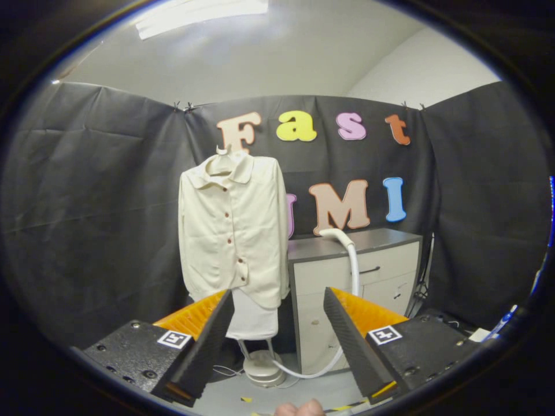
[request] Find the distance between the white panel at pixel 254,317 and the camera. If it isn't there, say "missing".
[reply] 23.0 in.
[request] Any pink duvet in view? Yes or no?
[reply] No.
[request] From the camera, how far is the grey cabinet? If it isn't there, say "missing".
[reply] 23.5 in.
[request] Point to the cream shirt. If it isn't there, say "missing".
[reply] 233,231
